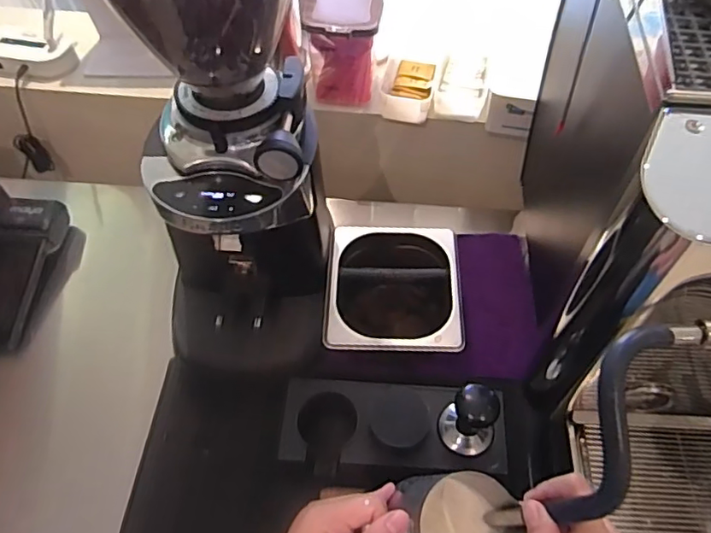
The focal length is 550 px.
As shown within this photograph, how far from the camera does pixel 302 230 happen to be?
2.206ft

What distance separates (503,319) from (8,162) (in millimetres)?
943

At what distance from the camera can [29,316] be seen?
765mm

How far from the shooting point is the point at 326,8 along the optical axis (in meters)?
0.763

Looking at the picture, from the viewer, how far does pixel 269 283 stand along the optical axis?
0.678m

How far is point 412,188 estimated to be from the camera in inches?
38.51

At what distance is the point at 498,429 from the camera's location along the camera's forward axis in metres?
0.586

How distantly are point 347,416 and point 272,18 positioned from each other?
411mm

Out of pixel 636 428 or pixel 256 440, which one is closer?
pixel 636 428

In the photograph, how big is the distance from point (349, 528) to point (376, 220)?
763 mm

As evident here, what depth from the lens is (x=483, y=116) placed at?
0.799 meters

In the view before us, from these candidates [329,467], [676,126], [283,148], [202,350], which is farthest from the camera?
[202,350]

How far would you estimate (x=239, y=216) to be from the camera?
0.545 meters

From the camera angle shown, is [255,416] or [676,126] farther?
[255,416]

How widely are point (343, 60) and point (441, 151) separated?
22.2 cm

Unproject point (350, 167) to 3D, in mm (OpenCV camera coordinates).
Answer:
(-7, -161, 905)

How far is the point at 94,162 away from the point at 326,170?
1.555 ft

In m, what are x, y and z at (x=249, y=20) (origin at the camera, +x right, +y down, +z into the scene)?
(-0.090, -0.210, 0.479)

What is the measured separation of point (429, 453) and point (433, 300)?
0.235m

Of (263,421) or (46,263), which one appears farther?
(46,263)

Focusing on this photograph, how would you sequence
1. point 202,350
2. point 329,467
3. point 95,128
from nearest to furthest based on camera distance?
1. point 329,467
2. point 202,350
3. point 95,128

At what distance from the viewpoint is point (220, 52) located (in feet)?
1.636

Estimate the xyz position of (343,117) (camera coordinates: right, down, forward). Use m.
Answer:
(-0.018, -0.225, 0.836)
